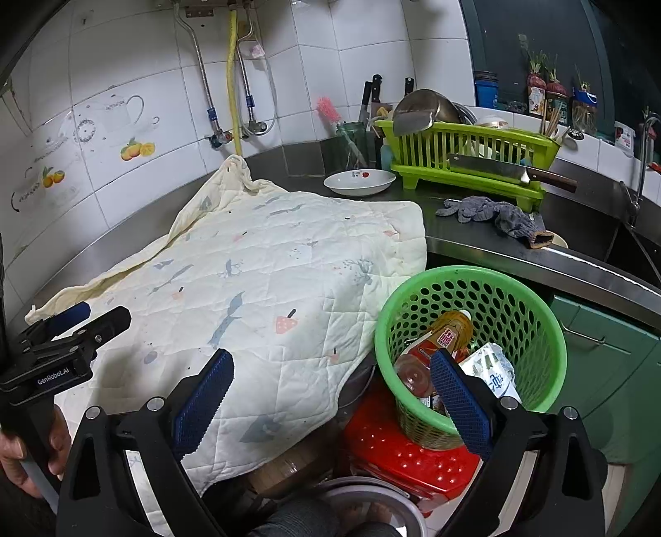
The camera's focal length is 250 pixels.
Operator: Let me know the depth of point (471, 93). Give it in mm.
Robot: 543 mm
Operator: Point to a bottle, then give the depth in mm. Don't guess: give "not visible" if it isn't shown.
Robot: (446, 335), 314 mm
